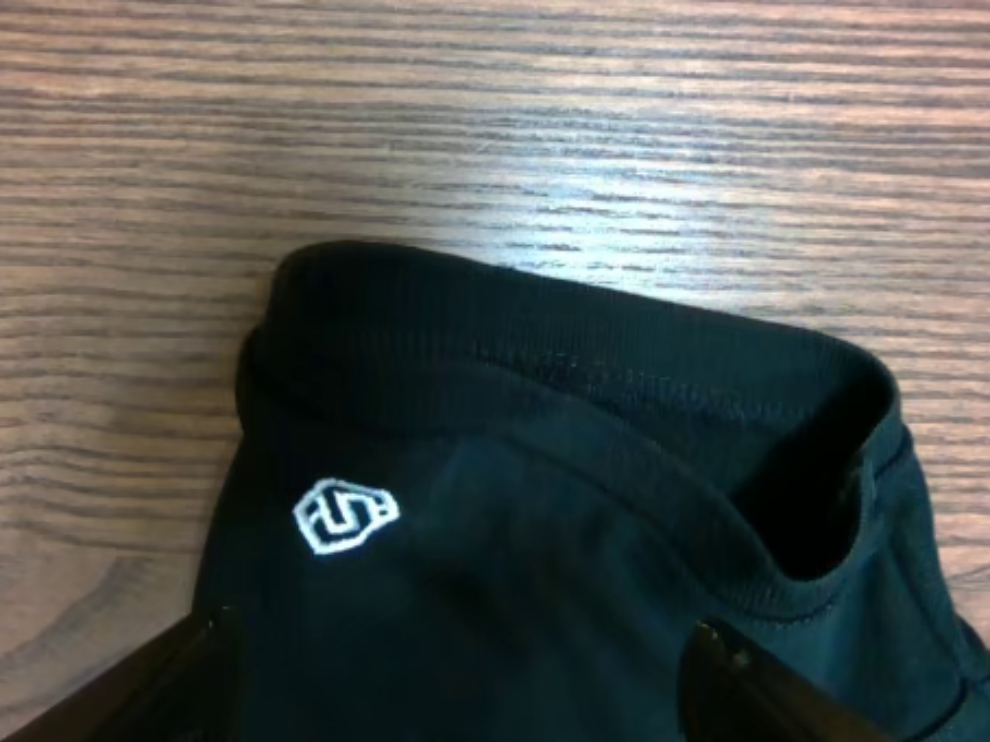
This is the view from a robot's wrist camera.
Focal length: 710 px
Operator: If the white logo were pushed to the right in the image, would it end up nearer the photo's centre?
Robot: yes
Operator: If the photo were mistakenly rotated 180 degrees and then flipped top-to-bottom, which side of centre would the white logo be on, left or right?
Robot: right
